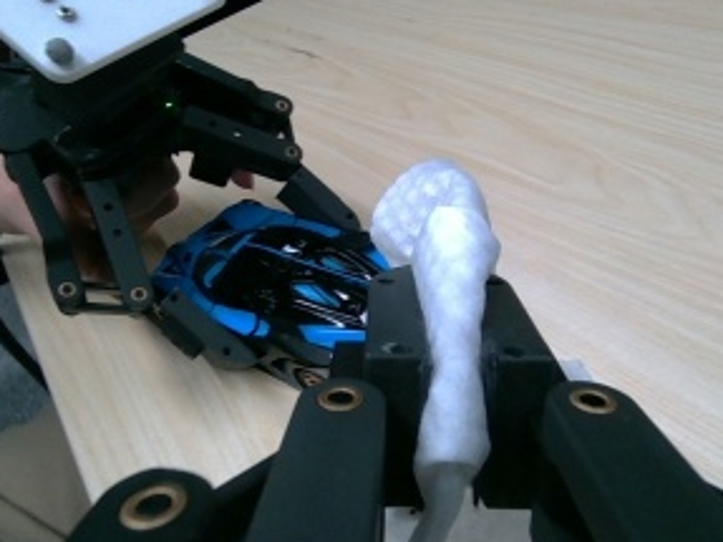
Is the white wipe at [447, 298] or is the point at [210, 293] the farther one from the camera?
the point at [210, 293]

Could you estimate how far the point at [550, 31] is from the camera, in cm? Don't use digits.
thirty-seven centimetres

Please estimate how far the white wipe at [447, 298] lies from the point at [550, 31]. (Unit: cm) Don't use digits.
thirty-five centimetres

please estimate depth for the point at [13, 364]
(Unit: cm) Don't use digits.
one hundred thirty-three centimetres

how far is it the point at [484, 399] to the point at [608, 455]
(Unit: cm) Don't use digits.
two centimetres

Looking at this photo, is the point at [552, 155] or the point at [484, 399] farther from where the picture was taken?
the point at [552, 155]

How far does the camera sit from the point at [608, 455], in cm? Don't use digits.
six centimetres

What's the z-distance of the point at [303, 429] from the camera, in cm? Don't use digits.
six centimetres

